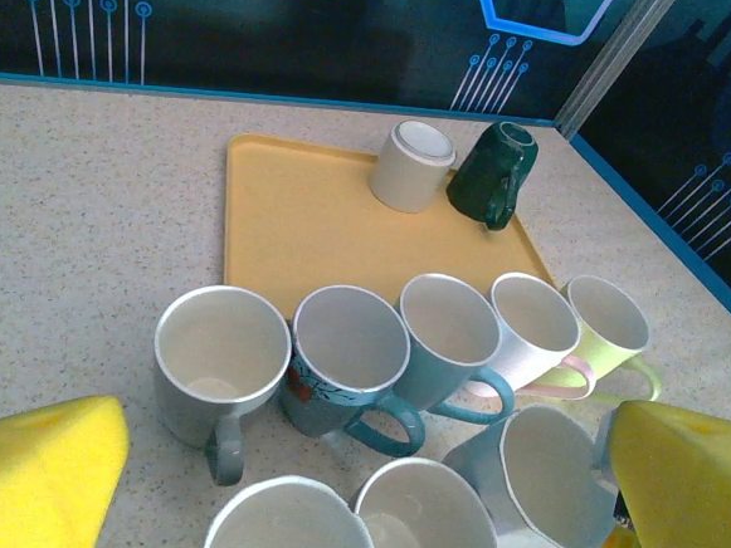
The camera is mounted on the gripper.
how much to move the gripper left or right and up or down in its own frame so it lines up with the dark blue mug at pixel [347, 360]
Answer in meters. Left 0.015 m / down 0.183 m.
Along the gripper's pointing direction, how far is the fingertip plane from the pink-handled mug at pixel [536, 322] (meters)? 0.293 m.
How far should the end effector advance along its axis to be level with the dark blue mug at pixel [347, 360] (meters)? 0.235 m.
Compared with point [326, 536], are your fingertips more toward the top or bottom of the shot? Top.
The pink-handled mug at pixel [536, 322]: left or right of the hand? Right.
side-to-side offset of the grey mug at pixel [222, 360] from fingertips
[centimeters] Left 10.5 cm.
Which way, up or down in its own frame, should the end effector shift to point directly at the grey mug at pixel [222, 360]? Down.
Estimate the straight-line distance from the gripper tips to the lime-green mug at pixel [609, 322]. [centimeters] 44.2 cm.
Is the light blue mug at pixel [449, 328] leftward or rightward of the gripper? Right.
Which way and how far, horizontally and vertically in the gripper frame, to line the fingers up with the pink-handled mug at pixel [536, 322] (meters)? Right 0.151 m / down 0.186 m.
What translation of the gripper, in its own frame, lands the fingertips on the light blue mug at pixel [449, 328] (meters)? Right 0.069 m / down 0.176 m / forward 0.268 m.
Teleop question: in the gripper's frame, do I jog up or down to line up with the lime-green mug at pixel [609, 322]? Down.
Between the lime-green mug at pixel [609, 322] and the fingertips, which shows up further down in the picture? The fingertips.
